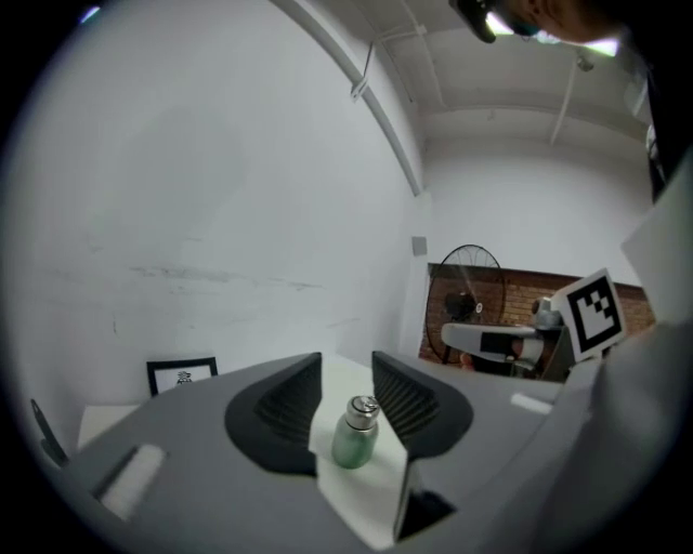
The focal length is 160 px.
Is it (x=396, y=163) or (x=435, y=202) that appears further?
(x=435, y=202)

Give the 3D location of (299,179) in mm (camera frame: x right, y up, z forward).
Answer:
(-142, 288, 433)

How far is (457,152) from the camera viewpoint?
55.21 inches

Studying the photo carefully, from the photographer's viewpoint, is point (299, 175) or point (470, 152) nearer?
point (299, 175)

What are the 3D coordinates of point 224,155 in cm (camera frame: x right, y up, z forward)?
(-26.9, 26.6, 25.9)

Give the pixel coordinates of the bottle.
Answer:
[356,431]

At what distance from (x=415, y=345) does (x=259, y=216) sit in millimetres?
1715

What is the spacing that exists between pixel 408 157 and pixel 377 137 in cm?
44.2

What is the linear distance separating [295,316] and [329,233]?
1.007ft

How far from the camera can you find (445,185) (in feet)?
4.813

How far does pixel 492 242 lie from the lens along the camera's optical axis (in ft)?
3.892

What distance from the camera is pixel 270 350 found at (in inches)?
16.37

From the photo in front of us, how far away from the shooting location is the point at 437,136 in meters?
1.508

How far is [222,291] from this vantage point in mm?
305

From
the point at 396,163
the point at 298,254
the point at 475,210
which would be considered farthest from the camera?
the point at 475,210

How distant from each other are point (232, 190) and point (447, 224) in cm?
171.3

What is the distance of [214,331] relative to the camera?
0.960 ft

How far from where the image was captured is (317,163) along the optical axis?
1.570 feet
